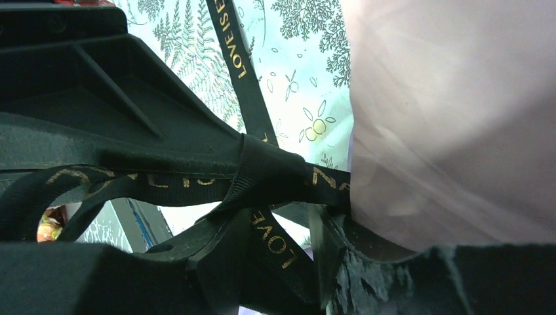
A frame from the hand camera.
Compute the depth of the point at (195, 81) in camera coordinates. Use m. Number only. 0.251
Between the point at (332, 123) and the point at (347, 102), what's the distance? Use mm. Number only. 16
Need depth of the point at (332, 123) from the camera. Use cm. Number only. 17.1
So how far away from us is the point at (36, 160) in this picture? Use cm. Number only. 8.1
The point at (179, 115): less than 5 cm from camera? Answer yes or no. no
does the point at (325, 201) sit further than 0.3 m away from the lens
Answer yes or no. no
